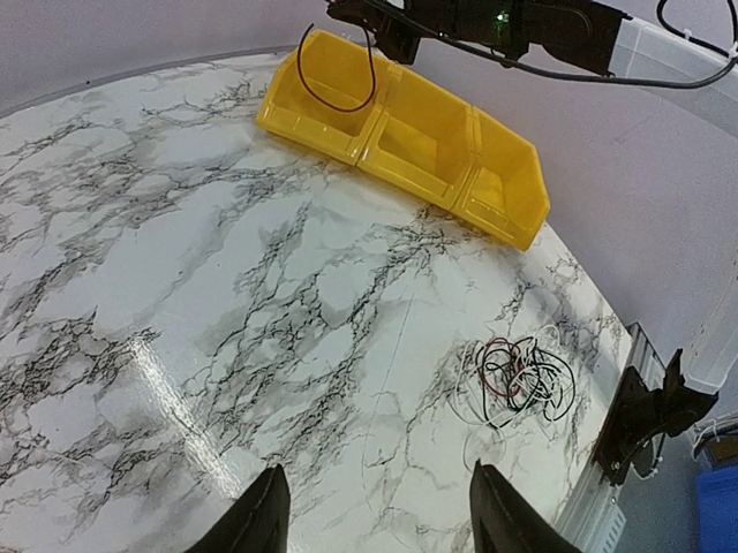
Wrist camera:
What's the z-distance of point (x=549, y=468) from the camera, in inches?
14.2 in
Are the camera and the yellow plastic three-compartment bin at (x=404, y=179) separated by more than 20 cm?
yes
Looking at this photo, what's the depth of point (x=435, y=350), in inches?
14.6 in
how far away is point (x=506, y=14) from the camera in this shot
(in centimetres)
25.2 cm
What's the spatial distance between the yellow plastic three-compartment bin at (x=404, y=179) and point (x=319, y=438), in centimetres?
28.1 cm
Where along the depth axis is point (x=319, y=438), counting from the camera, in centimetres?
28.3 cm
